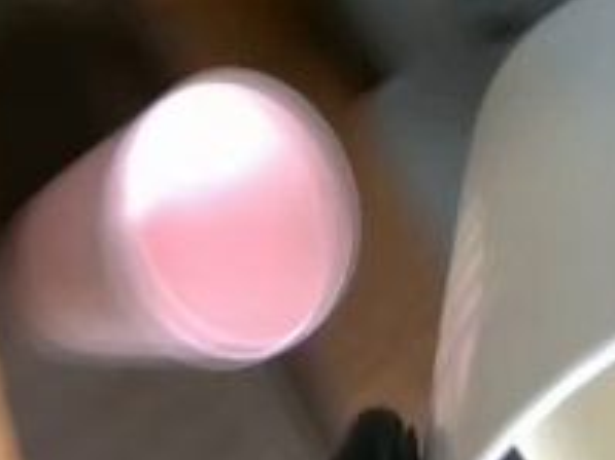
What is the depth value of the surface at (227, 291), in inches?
11.7
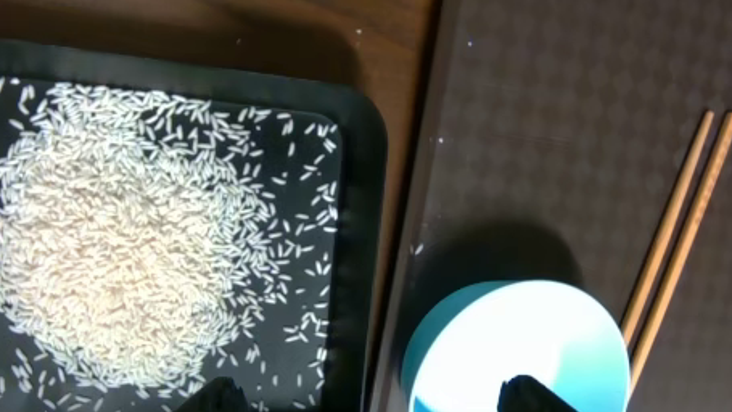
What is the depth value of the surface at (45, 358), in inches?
9.0
